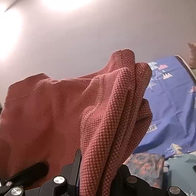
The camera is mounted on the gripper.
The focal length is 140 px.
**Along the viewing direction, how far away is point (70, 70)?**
Roughly 1.41 m.

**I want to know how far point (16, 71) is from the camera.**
Roughly 1.56 m.

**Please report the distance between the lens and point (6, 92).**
Roughly 1.67 m.

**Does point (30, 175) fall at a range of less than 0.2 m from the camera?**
Yes.

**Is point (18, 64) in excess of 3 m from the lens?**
No.

